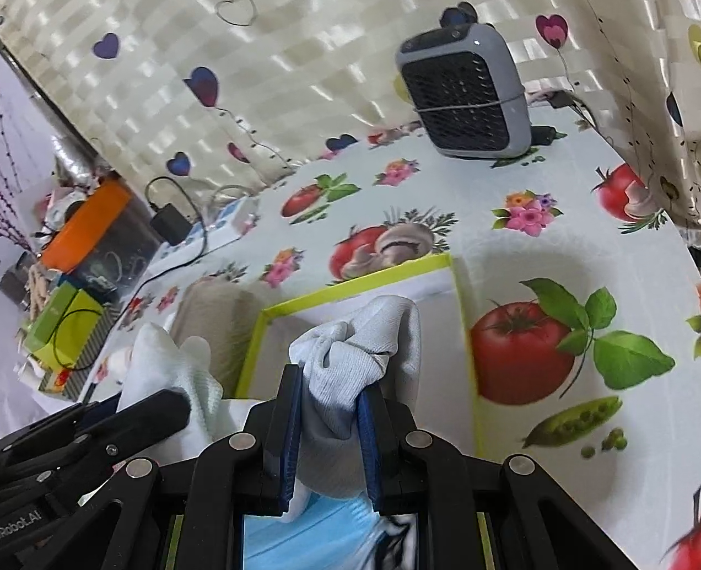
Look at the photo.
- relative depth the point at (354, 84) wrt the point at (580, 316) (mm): 232
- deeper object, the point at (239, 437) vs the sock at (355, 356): sock at (355, 356)
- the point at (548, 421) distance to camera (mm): 142
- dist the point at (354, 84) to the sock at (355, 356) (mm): 413
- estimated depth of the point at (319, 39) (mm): 350
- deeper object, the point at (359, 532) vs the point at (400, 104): point at (400, 104)
